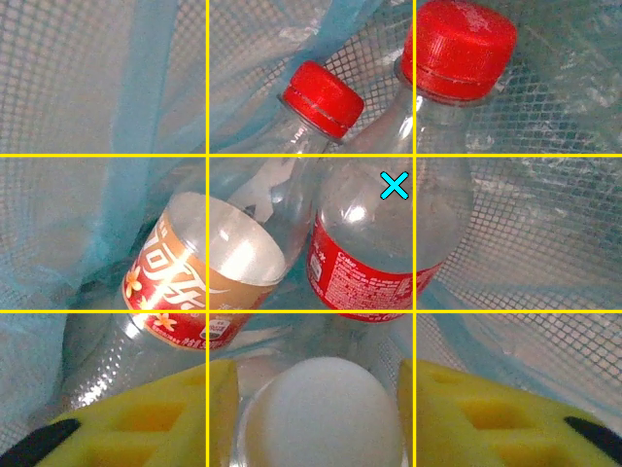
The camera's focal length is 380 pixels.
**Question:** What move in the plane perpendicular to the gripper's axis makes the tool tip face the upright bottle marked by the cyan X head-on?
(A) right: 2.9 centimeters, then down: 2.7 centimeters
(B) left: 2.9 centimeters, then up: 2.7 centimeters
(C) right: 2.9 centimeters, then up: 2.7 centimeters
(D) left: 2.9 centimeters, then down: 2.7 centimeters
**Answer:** C

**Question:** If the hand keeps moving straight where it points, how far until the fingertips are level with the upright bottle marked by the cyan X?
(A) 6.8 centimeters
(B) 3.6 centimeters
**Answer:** A

